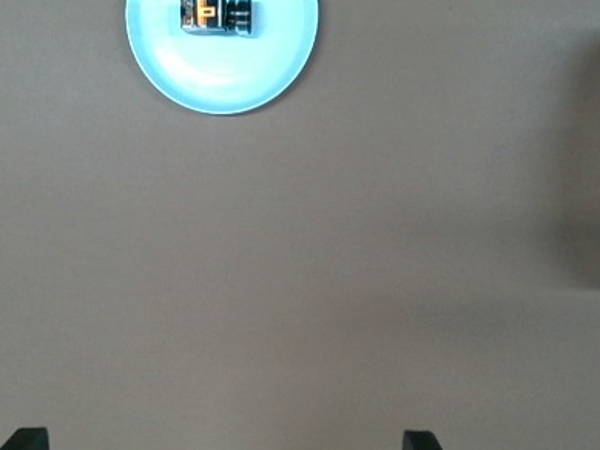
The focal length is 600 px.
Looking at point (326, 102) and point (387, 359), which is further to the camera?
point (387, 359)

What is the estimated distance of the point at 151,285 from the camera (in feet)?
2.06

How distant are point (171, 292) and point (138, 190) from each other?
0.11 metres

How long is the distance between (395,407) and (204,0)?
1.500 feet

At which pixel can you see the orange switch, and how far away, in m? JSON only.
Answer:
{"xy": [216, 14], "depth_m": 0.547}

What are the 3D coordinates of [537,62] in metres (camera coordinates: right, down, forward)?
(0.229, -0.157, 0.594)

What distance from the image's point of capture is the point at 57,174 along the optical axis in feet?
2.00

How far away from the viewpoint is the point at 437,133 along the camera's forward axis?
0.60m

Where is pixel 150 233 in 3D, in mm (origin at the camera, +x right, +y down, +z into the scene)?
(-157, 9, 619)

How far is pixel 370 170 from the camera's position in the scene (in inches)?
24.01

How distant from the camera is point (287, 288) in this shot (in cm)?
62.8

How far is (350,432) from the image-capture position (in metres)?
0.65

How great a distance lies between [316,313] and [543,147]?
28.2 centimetres

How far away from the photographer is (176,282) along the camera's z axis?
627mm

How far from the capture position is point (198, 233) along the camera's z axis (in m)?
0.62

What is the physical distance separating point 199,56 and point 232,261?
0.21 m

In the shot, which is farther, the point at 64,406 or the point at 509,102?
the point at 64,406
